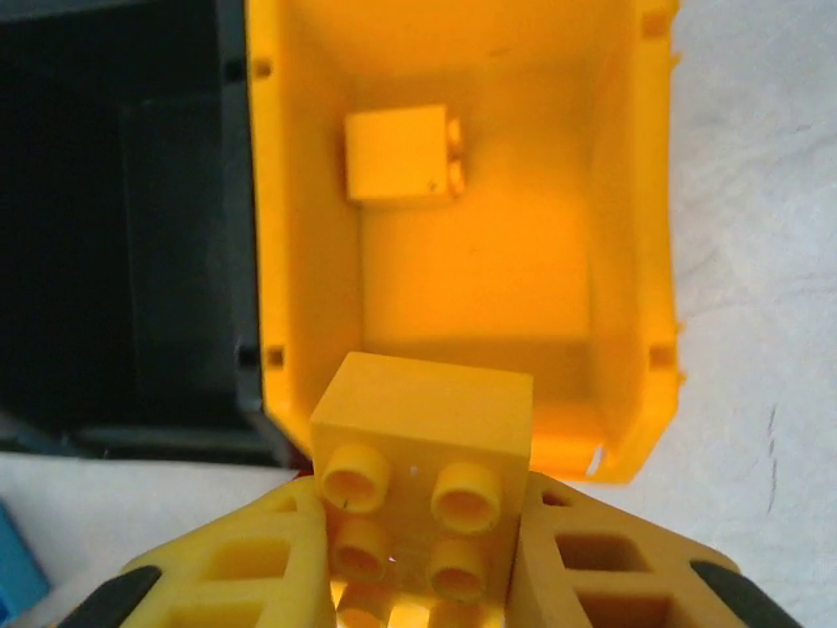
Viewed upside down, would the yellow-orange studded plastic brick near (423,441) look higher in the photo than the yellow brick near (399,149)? yes
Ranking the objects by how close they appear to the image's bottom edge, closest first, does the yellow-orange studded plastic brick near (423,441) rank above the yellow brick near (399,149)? yes
